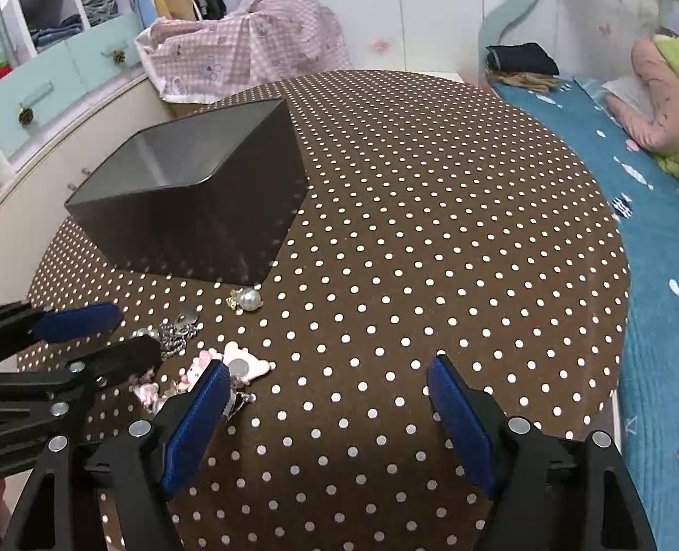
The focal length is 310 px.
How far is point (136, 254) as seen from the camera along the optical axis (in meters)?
0.17

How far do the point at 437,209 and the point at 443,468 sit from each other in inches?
5.64

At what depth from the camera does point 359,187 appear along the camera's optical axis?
0.687 feet

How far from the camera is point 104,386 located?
10.2 centimetres

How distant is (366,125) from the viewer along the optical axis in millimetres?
271

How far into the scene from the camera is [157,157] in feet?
0.49

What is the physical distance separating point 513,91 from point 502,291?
1.33 m

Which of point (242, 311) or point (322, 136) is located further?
point (322, 136)

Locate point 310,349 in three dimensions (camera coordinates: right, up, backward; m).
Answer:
(-0.013, -0.033, -0.139)

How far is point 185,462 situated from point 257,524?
2.14 inches

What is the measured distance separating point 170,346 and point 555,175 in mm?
287

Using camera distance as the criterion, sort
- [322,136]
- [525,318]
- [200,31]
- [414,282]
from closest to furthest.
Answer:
[525,318]
[414,282]
[322,136]
[200,31]

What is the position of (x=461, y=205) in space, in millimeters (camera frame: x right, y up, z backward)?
(77, 44, -183)

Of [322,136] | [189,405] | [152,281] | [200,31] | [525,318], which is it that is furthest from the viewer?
[200,31]

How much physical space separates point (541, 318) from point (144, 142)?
272mm

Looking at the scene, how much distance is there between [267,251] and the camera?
169mm

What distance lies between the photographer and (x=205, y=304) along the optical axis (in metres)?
0.17

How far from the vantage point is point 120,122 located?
0.77 metres

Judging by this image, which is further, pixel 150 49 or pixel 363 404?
pixel 150 49

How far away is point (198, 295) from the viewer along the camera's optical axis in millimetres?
171

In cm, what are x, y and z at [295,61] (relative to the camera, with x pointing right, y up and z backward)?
(-14.4, 74.8, -90.8)

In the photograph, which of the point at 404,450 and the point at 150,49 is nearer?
the point at 404,450

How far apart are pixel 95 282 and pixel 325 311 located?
7.65 inches
